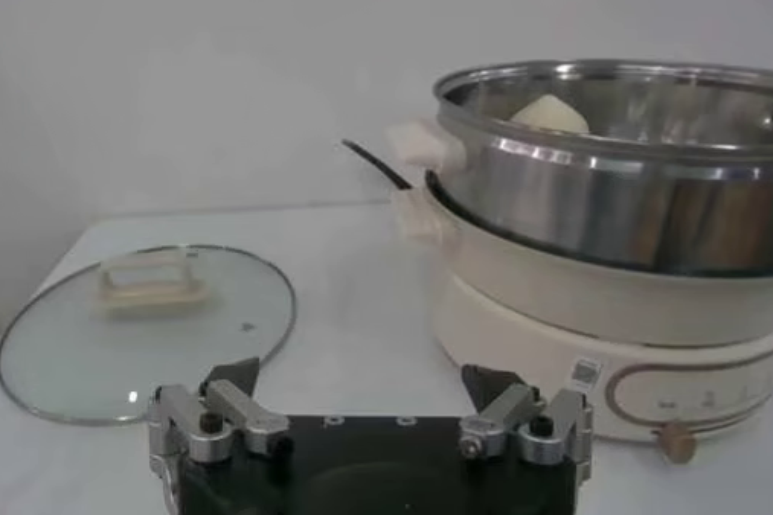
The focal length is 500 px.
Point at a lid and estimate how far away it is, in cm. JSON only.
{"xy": [168, 311], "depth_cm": 49.6}
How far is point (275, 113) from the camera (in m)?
0.655
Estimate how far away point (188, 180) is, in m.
0.691
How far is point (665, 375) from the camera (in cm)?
31.2
